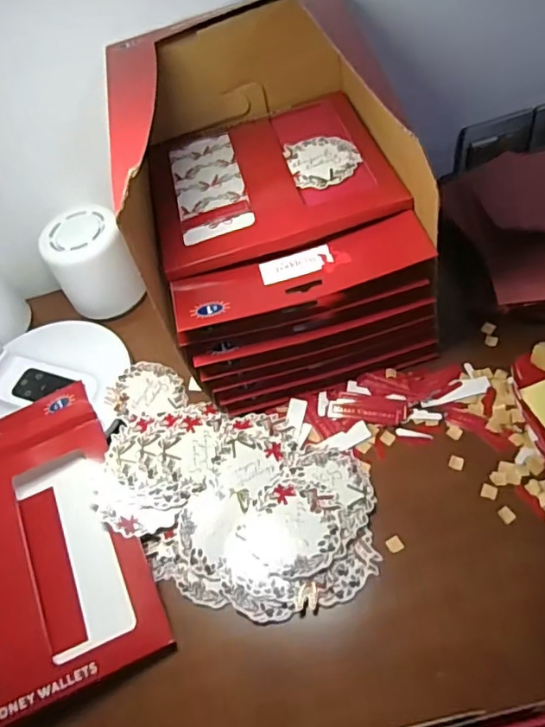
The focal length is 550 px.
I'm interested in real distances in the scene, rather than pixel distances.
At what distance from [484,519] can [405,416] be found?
0.323 feet

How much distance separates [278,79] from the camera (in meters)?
0.506

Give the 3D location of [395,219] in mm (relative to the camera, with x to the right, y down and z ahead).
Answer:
(91, -109, 408)

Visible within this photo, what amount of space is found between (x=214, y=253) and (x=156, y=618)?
268 mm

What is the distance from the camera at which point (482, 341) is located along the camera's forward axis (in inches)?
19.45

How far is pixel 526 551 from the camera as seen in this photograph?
39.3 cm

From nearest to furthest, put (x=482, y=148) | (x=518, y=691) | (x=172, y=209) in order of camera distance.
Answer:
(x=518, y=691) < (x=172, y=209) < (x=482, y=148)

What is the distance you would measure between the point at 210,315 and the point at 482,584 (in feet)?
0.874

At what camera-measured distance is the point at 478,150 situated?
2.064ft

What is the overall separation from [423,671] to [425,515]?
10.1cm

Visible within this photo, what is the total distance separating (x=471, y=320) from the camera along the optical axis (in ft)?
1.695

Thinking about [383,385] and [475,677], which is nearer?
[475,677]

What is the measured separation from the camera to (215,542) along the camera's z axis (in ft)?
1.366

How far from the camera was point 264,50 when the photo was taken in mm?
484

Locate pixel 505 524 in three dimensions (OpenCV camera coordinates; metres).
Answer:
(0.169, 0.116, 0.405)

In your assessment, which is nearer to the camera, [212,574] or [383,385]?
[212,574]

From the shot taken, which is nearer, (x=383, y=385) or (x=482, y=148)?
(x=383, y=385)

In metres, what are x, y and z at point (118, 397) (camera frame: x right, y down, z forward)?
(-0.139, 0.029, 0.493)

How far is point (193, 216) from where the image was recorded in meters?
0.442

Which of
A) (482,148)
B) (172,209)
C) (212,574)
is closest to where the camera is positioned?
(212,574)

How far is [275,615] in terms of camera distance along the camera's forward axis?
15.34 inches

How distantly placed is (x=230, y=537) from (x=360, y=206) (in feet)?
0.880

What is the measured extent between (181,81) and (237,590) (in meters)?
0.417
